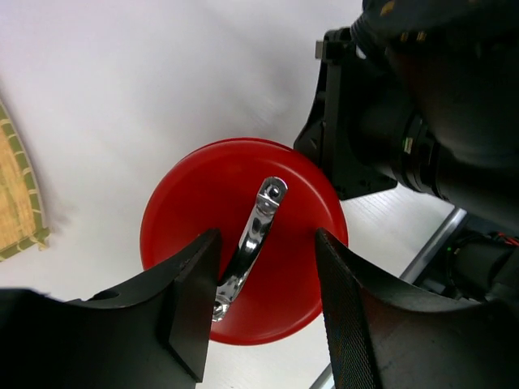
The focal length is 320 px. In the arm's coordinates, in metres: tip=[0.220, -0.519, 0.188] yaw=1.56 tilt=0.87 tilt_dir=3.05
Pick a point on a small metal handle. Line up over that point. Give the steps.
Small metal handle: at (272, 190)
Going straight down, the gripper lands at: (265, 235)
Error right in the image ≈ 0.004 m
Error up in the image ≈ 0.021 m
Image right, in the arm's axes = (cos(yaw), sin(yaw)) = (cos(1.56), sin(1.56)) = (0.011, 1.000)
Image up, in the arm's axes = (-sin(yaw), cos(yaw)) = (-1.000, 0.011)
Move = error right × image right + error up × image up = 0.004 × (0.011, 1.000) + 0.021 × (-1.000, 0.011) = (-0.021, 0.004) m
Goal = tip + move = (0.220, -0.519) + (-0.021, 0.004) = (0.199, -0.515) m
Length of the move = √((-0.021)² + 0.004²) = 0.021 m
Lined up before moving (within 0.02 m)? 0.021 ≥ 0.02, so no
